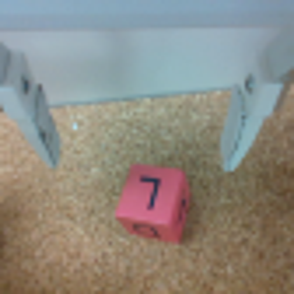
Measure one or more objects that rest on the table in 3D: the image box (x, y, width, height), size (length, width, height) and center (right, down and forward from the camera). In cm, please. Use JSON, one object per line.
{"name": "red letter cube", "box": [116, 164, 73, 78], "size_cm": [3.6, 3.6, 3.7], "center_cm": [0.6, 3.6, 22.8]}

